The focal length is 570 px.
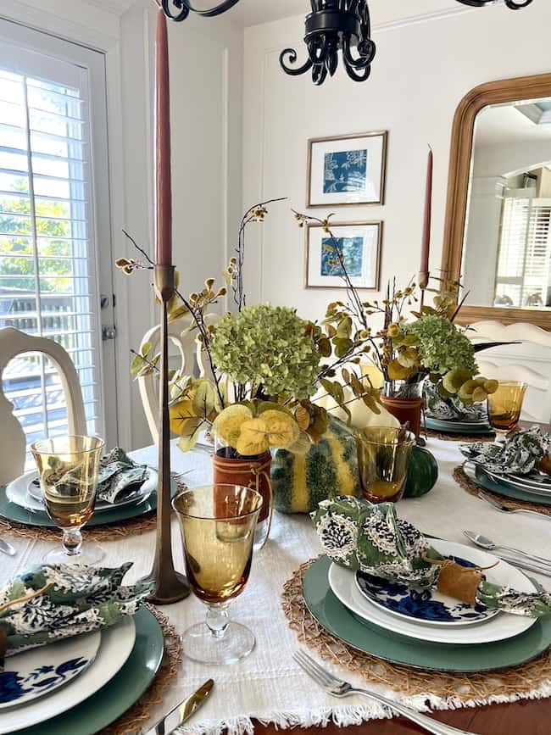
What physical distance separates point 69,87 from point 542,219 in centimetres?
205

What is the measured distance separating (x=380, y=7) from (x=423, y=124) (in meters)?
0.60

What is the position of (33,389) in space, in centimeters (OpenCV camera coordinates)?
(-97, 9, 227)

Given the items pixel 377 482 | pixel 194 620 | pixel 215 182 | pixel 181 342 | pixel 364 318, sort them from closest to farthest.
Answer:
pixel 194 620 < pixel 377 482 < pixel 364 318 < pixel 181 342 < pixel 215 182

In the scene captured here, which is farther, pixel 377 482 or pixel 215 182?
pixel 215 182

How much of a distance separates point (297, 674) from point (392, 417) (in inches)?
22.9

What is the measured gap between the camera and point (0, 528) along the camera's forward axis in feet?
2.85

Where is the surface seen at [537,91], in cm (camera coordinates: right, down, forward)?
(110, -116, 239)

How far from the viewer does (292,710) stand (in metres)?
0.52

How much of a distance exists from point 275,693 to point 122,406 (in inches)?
89.2

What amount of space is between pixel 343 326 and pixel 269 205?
2399 mm

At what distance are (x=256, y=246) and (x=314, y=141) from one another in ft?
2.13

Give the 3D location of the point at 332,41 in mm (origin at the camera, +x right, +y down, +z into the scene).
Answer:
(118, -674, 1178)

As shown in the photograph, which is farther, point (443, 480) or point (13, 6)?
point (13, 6)

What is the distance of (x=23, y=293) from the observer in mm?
2203

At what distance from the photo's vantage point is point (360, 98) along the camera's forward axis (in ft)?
9.32

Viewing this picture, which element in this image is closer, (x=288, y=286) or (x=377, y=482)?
(x=377, y=482)

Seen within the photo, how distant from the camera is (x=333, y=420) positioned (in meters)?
1.01

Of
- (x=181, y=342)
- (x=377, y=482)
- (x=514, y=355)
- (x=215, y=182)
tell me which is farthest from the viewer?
(x=215, y=182)

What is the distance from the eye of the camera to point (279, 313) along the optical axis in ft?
2.49

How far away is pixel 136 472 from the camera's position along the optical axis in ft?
3.26

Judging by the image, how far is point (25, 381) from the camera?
2246mm

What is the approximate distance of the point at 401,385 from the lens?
3.88 ft
